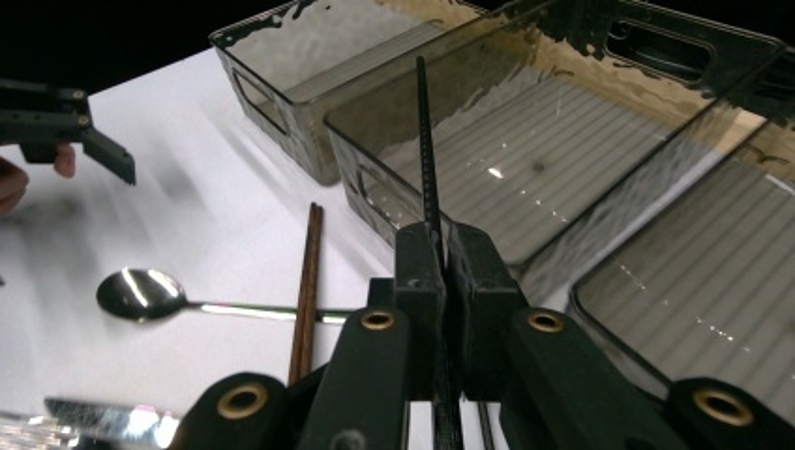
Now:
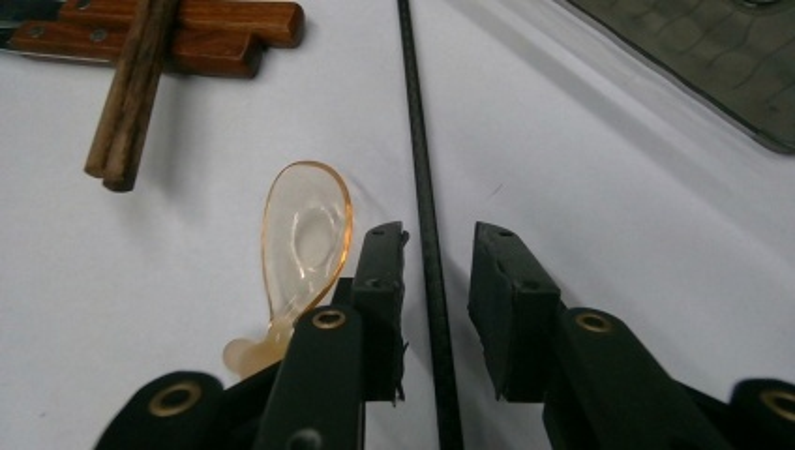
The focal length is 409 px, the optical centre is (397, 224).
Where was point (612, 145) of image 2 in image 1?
out of view
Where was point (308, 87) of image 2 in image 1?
out of view
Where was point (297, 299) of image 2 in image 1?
out of view
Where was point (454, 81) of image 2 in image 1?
out of view
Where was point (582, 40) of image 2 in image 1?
out of view
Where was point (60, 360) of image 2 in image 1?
out of view
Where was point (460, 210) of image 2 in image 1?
out of view
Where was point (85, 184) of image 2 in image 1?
out of view
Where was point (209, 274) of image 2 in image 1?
out of view
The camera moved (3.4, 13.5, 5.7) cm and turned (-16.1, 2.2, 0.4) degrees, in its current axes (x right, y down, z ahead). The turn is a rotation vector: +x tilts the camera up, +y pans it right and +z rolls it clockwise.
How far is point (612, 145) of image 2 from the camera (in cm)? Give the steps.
Match in image 1: out of view, so can't triangulate
Depth by eye ~ 13.1 cm
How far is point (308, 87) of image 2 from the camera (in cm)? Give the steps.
Match in image 1: out of view, so can't triangulate
Depth by eye ~ 14.7 cm
